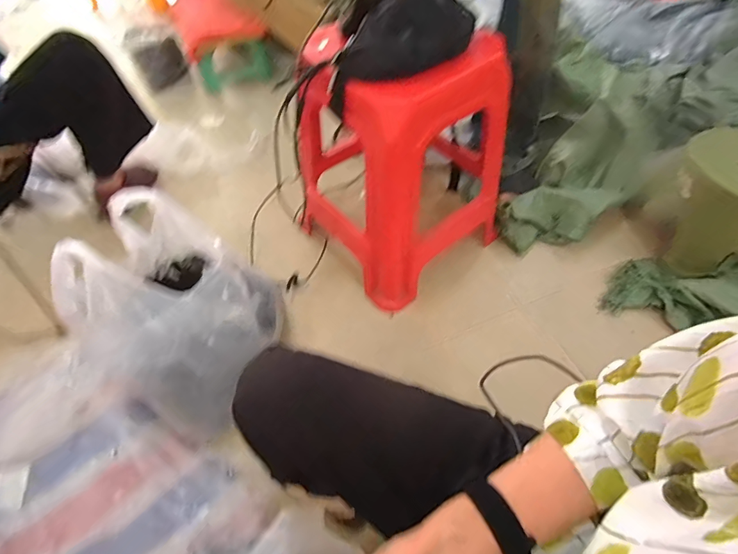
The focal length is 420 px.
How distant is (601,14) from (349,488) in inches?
69.50

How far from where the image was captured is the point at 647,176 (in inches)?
43.37

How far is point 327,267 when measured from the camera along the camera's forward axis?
1.036 metres

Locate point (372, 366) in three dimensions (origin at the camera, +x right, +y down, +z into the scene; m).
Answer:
(0.008, 0.195, 0.917)

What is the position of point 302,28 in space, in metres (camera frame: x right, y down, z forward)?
(-0.230, -0.862, 1.459)

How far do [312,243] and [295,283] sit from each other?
0.542 feet

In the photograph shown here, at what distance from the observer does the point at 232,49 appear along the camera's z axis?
1514 mm

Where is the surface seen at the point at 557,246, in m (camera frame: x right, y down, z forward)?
(0.476, -0.077, 1.061)

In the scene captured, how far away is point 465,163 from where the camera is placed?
1081 mm

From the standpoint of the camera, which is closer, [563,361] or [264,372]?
[264,372]

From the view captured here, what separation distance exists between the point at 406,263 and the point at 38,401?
2.721ft

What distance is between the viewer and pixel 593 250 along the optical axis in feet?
3.447

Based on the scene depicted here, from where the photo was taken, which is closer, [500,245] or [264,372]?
[264,372]

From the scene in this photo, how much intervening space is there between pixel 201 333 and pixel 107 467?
0.362m

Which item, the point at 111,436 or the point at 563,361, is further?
the point at 563,361

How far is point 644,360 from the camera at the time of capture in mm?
300

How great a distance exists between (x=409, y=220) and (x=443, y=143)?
1.073 feet

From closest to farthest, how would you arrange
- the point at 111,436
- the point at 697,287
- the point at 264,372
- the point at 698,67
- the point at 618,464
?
the point at 618,464 → the point at 264,372 → the point at 111,436 → the point at 697,287 → the point at 698,67

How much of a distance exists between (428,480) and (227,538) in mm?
500

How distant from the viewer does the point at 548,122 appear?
124.1cm

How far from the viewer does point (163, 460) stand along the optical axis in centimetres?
79.0

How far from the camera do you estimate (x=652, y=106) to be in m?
1.194

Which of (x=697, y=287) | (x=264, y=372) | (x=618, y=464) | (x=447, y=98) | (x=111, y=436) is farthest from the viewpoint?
(x=697, y=287)
